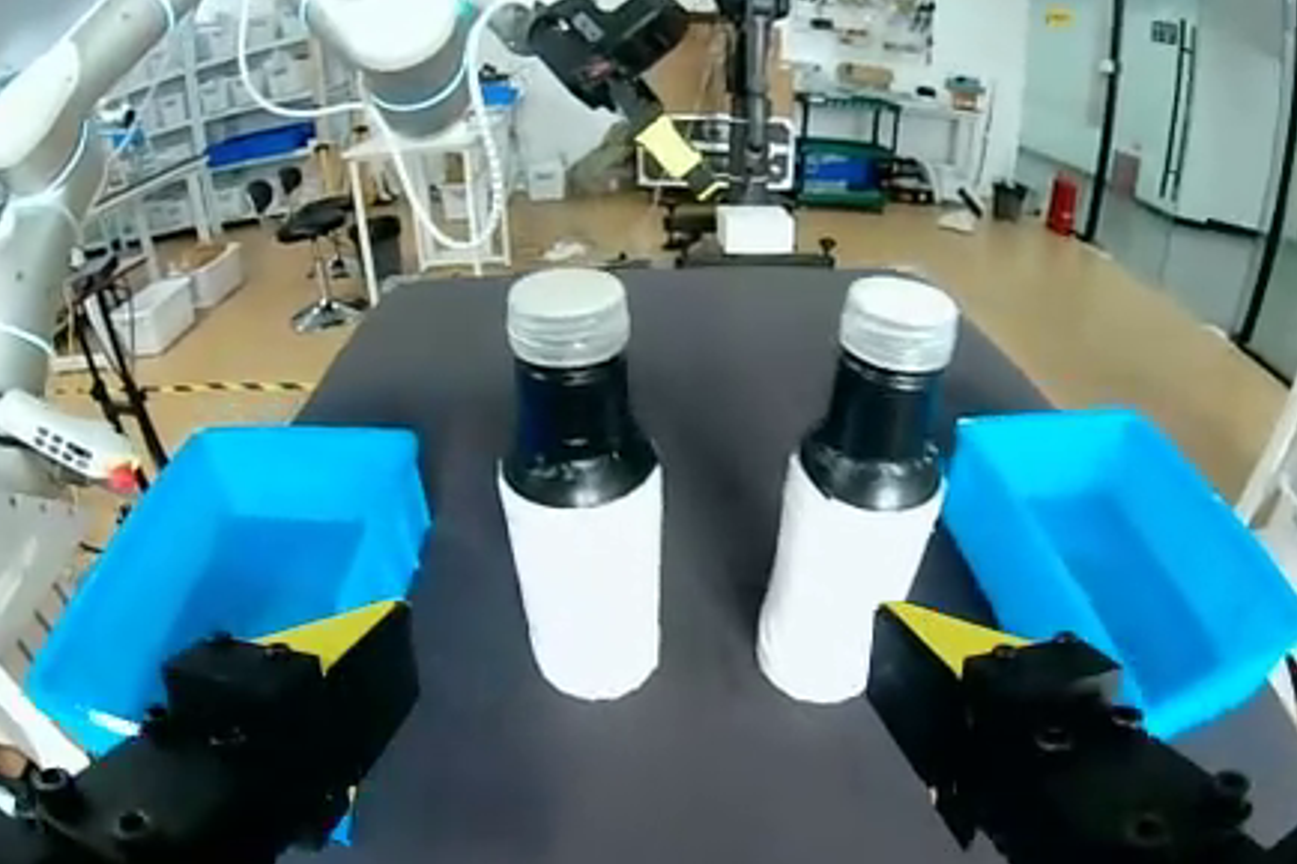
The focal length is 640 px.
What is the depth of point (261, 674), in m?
0.067
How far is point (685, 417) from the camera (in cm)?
49.7
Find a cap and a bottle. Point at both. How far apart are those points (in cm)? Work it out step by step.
Cap: at (569, 321), depth ≈ 19.1 cm
Bottle: at (868, 467), depth ≈ 21.8 cm
Gap in the image plane ≈ 11.2 cm
Depth gap = 21.8 - 19.1 = 2.7 cm
Total distance = √(gap in the image plane² + depth gap²) = √(11.2² + 2.7²) = 11.5 cm
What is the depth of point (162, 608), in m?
0.265
